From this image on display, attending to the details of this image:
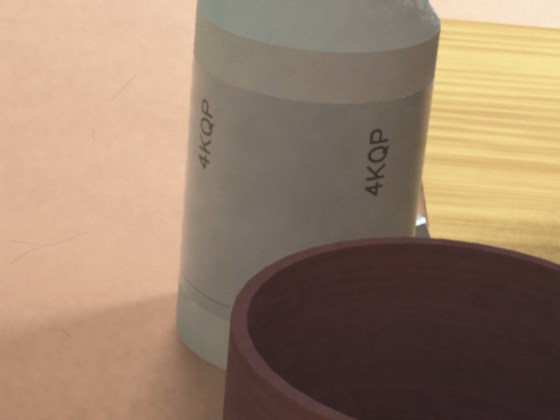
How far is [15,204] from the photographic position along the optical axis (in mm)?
554

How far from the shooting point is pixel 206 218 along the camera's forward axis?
0.456 meters

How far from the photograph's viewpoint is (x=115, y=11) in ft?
2.450

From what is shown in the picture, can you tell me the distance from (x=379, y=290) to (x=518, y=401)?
4.0cm

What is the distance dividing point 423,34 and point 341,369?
10.7 centimetres

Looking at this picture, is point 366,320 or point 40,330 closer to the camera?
point 366,320

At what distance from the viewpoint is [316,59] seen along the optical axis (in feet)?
1.394

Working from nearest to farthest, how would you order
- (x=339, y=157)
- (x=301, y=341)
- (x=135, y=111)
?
(x=301, y=341)
(x=339, y=157)
(x=135, y=111)

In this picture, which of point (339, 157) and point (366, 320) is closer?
point (366, 320)

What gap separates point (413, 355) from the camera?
0.375 metres

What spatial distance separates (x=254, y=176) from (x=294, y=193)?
0.038ft

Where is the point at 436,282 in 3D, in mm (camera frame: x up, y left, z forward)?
(-16, -34, 368)

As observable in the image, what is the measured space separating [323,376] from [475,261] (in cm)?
4.1

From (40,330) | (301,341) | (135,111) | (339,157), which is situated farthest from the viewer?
(135,111)

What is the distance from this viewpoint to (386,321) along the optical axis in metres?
0.370

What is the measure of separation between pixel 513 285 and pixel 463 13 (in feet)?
1.438

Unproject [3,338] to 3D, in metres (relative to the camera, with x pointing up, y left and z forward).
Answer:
(-0.036, 0.077, 0.473)

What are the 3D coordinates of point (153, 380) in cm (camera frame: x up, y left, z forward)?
(-4.6, 3.4, 45.9)

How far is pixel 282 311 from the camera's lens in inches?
13.86

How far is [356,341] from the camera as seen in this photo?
0.370 m

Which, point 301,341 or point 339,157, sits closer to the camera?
point 301,341

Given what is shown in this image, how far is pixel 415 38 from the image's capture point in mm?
435

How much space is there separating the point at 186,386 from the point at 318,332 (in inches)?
4.00
